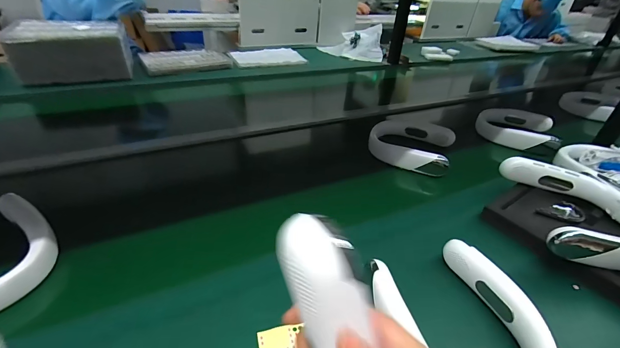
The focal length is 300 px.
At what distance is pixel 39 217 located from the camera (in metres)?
0.455

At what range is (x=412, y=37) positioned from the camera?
79.40 inches

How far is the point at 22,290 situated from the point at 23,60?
0.938m

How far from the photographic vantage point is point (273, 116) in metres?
1.762

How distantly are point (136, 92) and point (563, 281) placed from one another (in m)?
1.338

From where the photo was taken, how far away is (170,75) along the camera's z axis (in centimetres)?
118.5

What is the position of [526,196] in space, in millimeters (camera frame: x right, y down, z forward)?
(436, 46, 611)

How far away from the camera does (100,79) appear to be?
3.534 feet

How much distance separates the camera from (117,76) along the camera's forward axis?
1.073 metres

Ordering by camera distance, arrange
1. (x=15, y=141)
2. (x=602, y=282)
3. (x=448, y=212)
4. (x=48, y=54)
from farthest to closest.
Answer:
(x=15, y=141), (x=48, y=54), (x=448, y=212), (x=602, y=282)

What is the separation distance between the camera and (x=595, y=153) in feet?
2.384

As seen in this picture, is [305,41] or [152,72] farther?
[305,41]

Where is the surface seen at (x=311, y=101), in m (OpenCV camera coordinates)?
(0.007, -0.423, 1.766)

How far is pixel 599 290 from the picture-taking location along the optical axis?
0.445 m

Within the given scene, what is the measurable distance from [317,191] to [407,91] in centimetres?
194.8

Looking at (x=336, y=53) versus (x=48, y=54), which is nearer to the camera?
(x=48, y=54)

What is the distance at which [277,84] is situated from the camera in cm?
165.1

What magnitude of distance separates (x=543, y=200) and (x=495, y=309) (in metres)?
0.327

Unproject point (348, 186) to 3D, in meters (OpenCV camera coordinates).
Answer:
(0.092, 0.030, 0.729)

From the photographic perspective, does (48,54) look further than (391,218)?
Yes

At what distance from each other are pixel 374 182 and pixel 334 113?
1.204 m

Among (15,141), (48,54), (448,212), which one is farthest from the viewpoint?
(15,141)

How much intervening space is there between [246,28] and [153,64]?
20.50 inches
